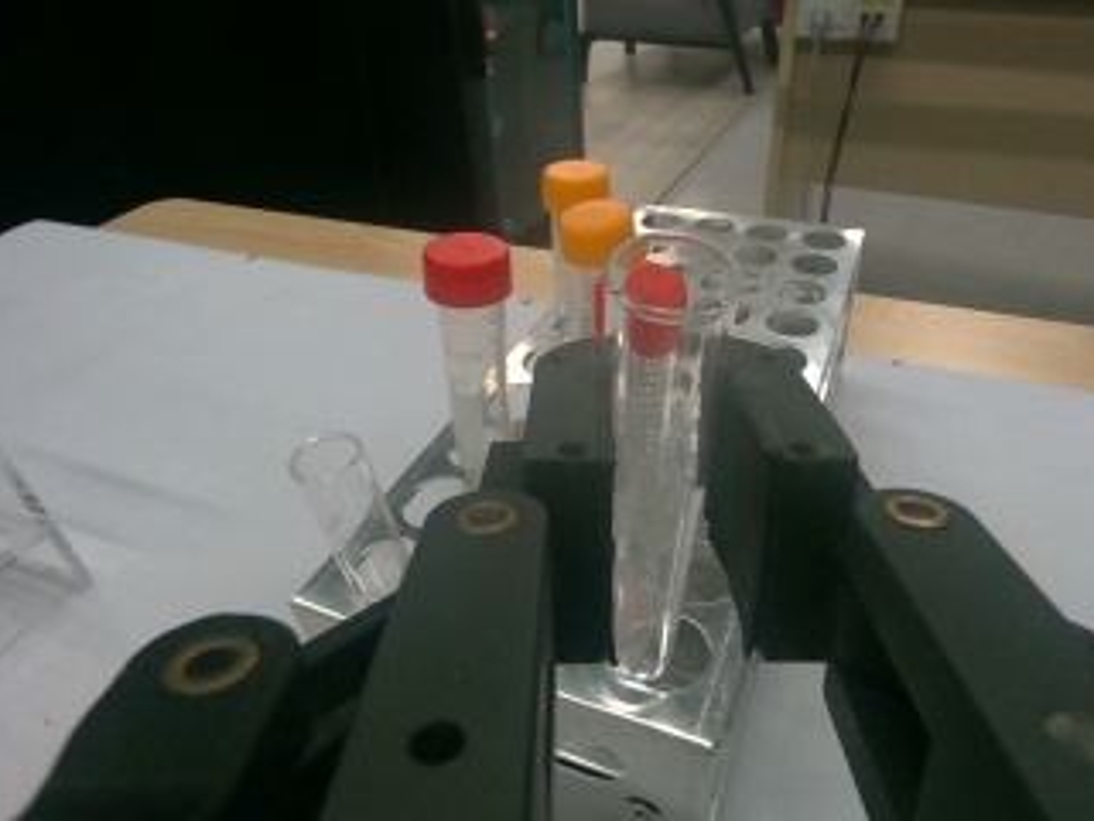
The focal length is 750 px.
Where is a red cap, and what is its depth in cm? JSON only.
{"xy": [466, 258], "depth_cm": 17.4}
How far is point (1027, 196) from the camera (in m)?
1.341
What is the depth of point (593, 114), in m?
3.033
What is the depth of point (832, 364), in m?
0.271
